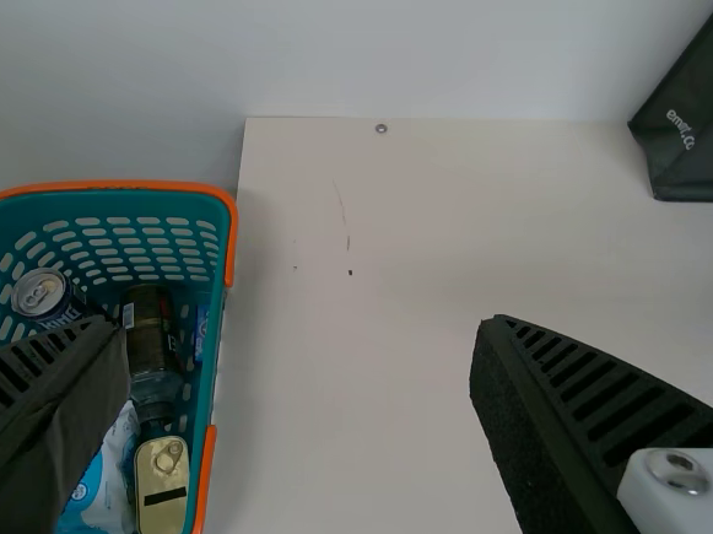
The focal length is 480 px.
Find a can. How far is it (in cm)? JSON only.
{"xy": [44, 297], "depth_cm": 47.4}
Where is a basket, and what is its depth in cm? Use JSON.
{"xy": [113, 233], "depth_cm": 55.5}
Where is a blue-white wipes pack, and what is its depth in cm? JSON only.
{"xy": [96, 518], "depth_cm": 47.4}
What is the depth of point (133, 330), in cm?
54.8
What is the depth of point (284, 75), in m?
0.55
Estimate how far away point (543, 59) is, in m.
0.53
